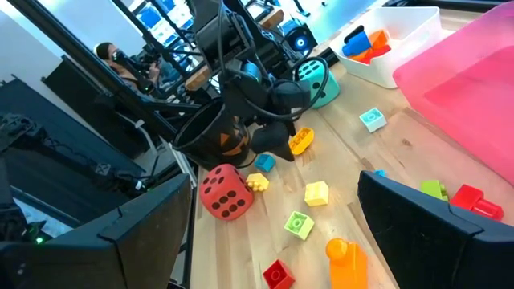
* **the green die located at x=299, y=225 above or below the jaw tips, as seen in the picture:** below
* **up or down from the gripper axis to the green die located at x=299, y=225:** down
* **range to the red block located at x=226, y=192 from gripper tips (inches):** 16
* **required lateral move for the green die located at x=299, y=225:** right
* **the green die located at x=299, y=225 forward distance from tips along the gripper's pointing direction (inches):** 9
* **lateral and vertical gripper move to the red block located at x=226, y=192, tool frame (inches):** left 3, down 8
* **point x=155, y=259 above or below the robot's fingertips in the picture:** below
